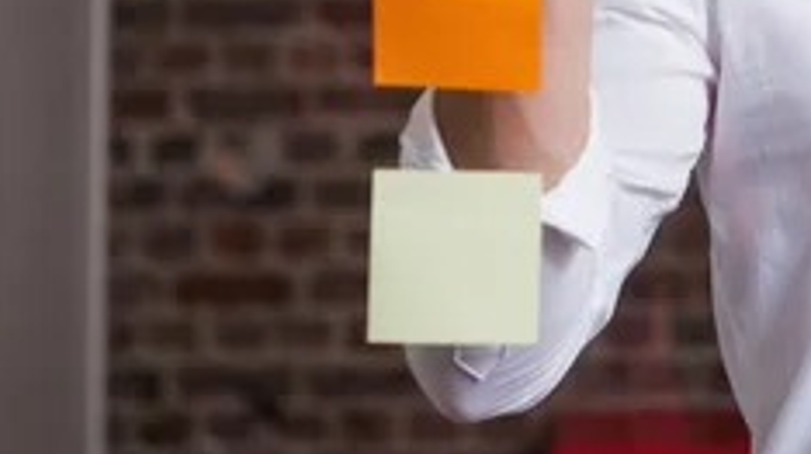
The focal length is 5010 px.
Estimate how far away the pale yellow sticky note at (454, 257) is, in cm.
224.7
